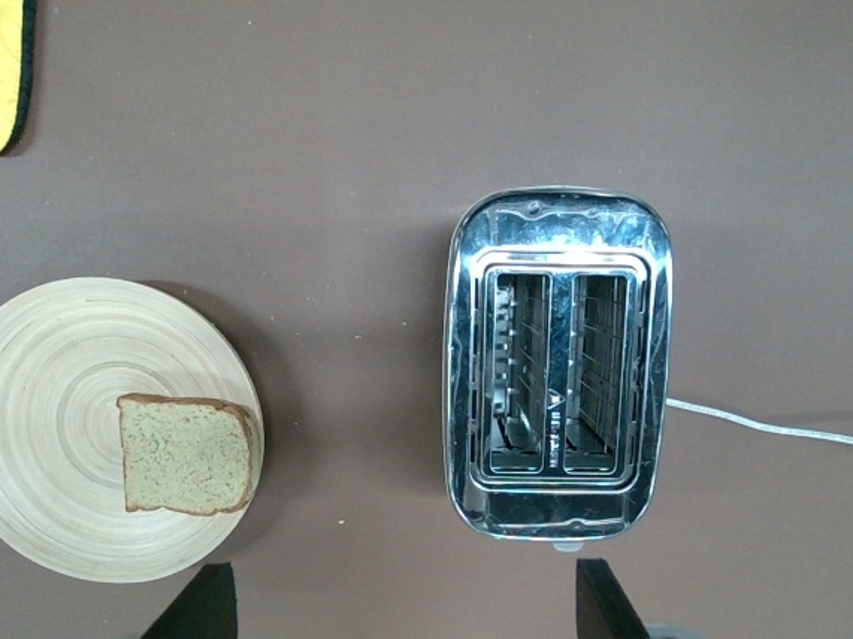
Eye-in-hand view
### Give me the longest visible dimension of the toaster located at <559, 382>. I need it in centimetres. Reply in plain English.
Roughly 24.5 cm at its longest.

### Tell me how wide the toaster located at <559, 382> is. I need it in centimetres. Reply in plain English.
Best guess: 15.5 cm.

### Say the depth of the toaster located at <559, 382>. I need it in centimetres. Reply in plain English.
About 39.9 cm from the camera.

